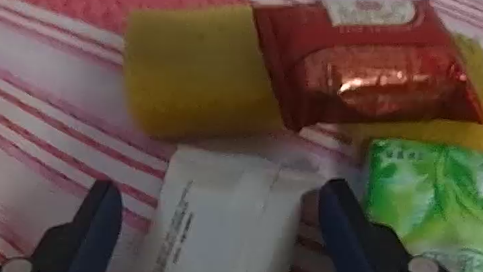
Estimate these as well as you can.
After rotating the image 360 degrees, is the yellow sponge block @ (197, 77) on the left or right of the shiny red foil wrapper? left
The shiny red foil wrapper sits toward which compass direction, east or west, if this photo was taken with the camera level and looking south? west
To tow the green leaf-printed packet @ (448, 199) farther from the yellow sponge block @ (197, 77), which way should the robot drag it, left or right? right
